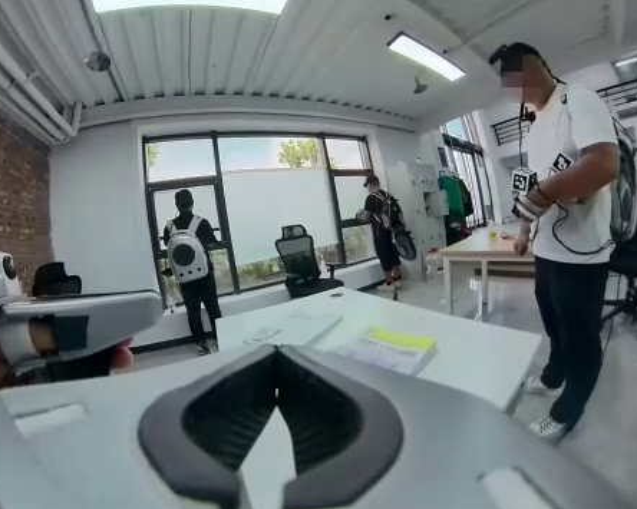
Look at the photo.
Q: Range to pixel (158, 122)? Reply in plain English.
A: Around 1.78 metres.
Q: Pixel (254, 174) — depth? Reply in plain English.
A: 2.69 metres, roughly.
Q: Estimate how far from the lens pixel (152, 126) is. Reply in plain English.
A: I'd estimate 1.79 metres.
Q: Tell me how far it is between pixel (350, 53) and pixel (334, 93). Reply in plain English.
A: Somewhere around 0.79 metres.
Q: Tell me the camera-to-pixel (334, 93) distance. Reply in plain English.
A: I'd estimate 2.59 metres.
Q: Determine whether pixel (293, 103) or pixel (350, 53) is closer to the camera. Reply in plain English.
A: Going with pixel (350, 53).
